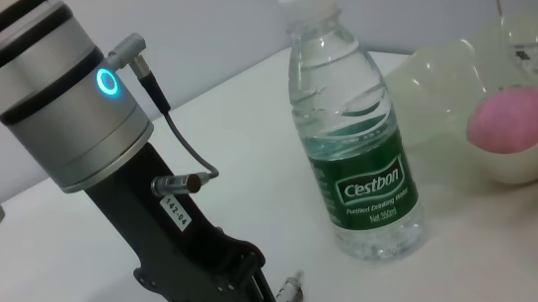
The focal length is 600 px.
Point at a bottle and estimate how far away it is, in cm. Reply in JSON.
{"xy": [344, 116], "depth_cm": 34.2}
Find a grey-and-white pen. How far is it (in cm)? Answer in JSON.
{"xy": [288, 297], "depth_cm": 38.2}
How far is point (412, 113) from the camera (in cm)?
49.8
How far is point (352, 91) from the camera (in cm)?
33.9
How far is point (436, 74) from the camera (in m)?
0.52
